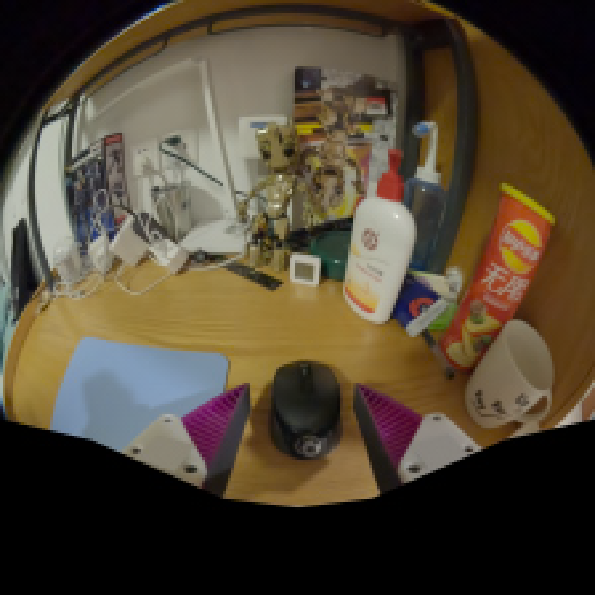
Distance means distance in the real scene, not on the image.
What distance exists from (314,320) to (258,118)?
366 mm

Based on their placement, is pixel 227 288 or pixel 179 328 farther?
pixel 227 288

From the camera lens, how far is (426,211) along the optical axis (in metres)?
0.296

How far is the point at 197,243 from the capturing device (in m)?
0.404

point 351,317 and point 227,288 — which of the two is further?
point 227,288

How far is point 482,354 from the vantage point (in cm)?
19.2

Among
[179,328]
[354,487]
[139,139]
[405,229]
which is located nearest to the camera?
[354,487]

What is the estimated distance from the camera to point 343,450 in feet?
0.544

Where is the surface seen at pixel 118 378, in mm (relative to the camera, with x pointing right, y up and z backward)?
(-214, -97, -199)

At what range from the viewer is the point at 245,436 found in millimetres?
174

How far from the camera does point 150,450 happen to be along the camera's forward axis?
66mm

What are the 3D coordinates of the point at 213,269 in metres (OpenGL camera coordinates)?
(-0.141, 0.046, -0.371)

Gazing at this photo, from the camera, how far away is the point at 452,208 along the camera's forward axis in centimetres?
27.8

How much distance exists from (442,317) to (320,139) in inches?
13.76

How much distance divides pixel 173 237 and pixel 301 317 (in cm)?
31.4

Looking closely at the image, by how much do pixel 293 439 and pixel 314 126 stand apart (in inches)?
17.30

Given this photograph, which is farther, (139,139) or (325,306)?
(139,139)

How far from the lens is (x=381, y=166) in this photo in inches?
14.47

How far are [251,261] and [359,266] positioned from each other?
0.188 metres

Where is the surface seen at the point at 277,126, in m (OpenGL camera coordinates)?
(-0.031, 0.262, -0.285)

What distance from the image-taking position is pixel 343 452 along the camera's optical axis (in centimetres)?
16.3

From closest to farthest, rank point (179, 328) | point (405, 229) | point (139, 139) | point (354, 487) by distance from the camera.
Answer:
point (354, 487), point (405, 229), point (179, 328), point (139, 139)

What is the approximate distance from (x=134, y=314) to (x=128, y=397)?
0.142 meters
